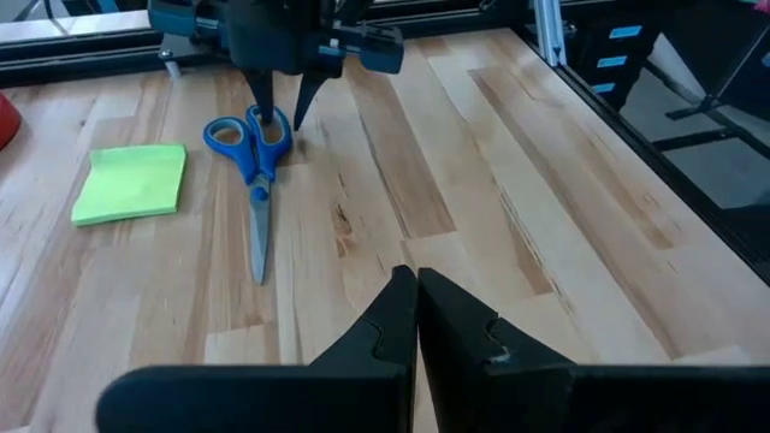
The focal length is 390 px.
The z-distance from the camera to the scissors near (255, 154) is 13.3 in.
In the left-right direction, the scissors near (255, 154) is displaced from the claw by 4.9 in left.
